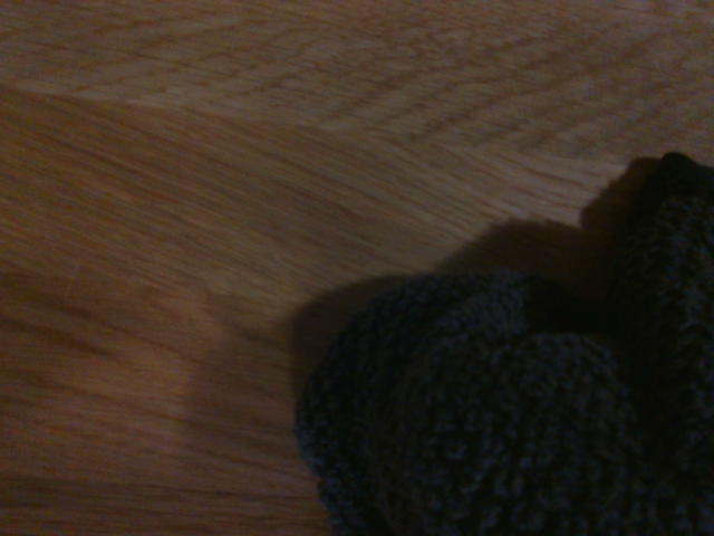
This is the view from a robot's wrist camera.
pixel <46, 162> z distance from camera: 7 in
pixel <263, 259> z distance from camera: 7 in
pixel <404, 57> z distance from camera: 8 in
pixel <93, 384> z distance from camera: 7 in
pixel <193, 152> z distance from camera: 7 in
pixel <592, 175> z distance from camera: 8 in
